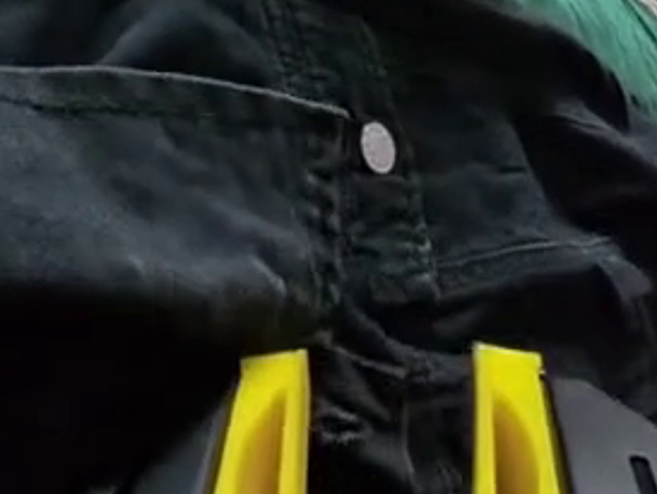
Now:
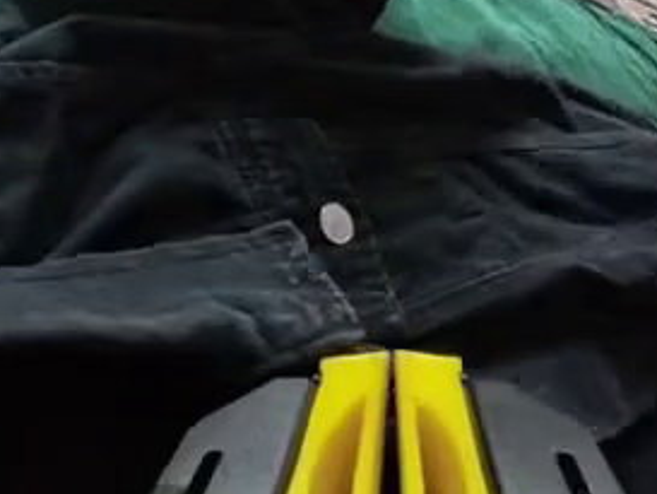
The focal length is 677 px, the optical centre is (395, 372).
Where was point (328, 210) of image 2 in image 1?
[370, 130]
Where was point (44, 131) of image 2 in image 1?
out of view
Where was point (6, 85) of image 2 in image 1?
out of view
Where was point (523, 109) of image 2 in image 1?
[567, 73]
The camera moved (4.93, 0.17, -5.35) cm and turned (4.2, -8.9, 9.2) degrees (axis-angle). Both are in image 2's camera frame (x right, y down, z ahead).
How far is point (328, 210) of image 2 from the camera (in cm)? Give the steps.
In image 1: (370, 130)
Lens distortion: too large to triangulate
Depth ~ 29.8 cm
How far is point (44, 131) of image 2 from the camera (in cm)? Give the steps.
In image 1: out of view, so can't triangulate
Depth ~ 21.5 cm
